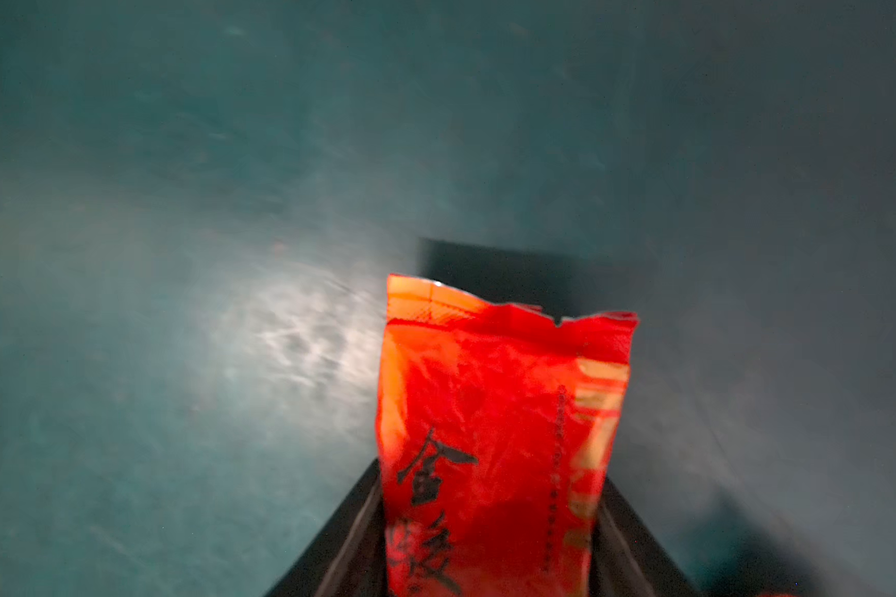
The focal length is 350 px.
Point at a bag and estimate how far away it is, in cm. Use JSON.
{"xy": [452, 458], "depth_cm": 6.6}
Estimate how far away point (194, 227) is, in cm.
9.3
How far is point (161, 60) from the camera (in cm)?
8.6
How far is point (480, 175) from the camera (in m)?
0.09
